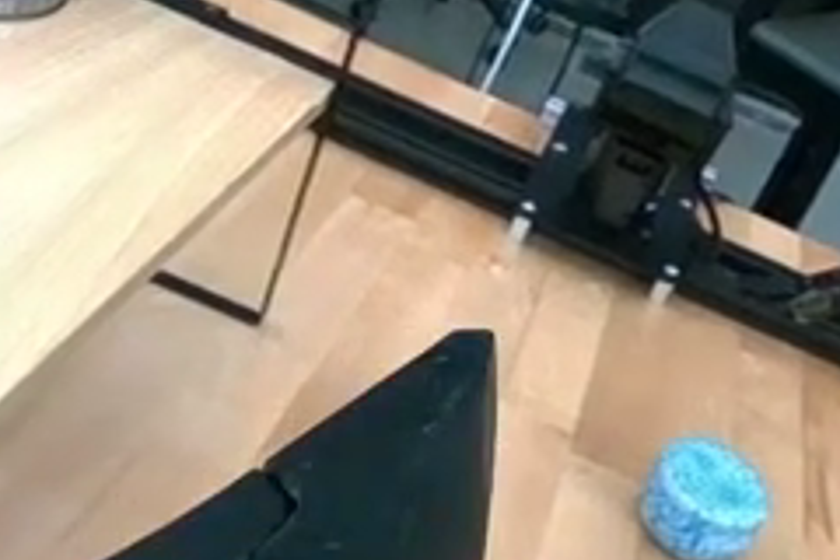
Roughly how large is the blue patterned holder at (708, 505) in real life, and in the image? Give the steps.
True size ~ 6.0 cm
Opposite edges: (651, 469), (753, 537)
Apparent size = sqrt((753 - 651)**2 + (537 - 469)**2) = 123 px
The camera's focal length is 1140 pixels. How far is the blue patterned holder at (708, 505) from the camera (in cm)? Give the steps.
Depth = focal length * true size / apparent size = 1140 * 6.0 / 123 = 55.6 cm
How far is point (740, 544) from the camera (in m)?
0.57
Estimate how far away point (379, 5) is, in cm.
309.4
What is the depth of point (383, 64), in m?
0.91
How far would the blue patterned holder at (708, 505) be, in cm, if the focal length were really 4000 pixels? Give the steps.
Depth = focal length * true size / apparent size = 4000 * 6.0 / 123 = 195.1 cm
